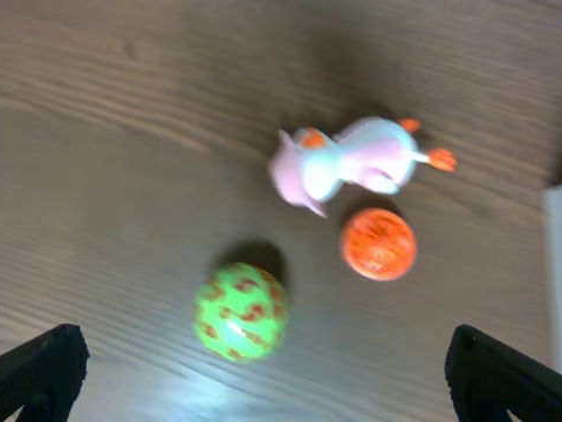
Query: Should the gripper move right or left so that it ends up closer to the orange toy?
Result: Right
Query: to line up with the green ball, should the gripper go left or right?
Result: Left
